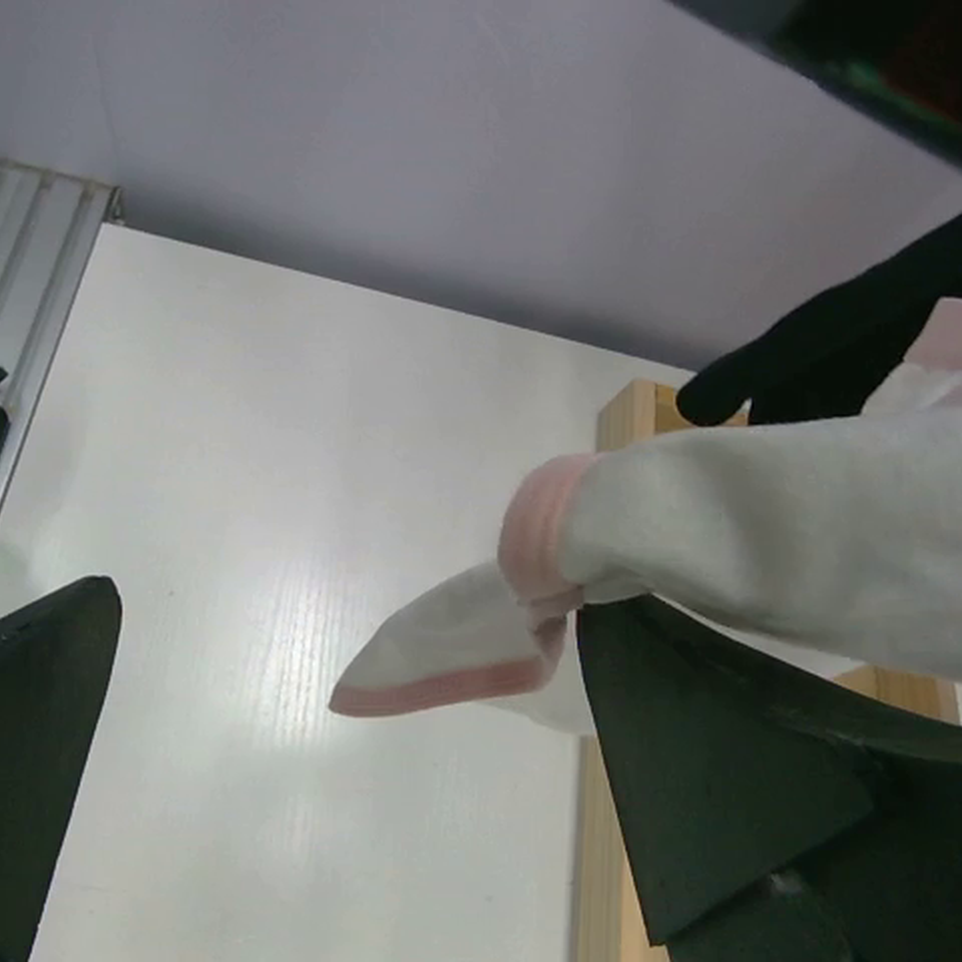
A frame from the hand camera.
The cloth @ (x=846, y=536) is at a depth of 4.1 in.
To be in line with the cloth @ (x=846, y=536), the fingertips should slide 2.7 in right.
